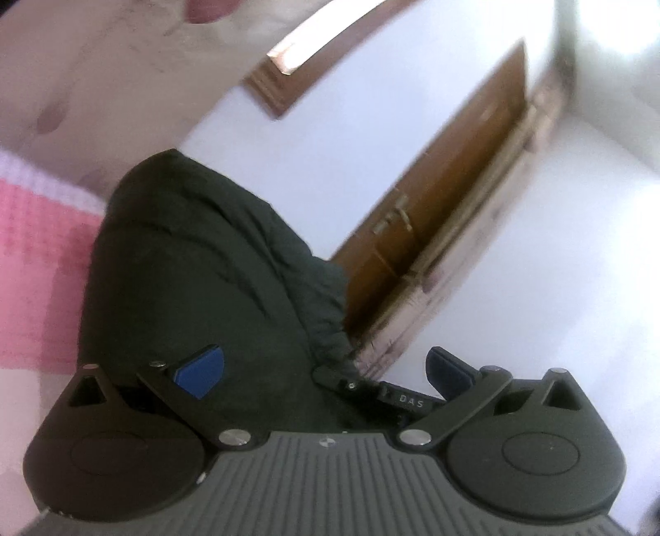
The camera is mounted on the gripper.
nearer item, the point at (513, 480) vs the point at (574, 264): The point at (513, 480).
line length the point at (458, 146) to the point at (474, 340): 0.96 meters.
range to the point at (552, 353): 1.25 meters.
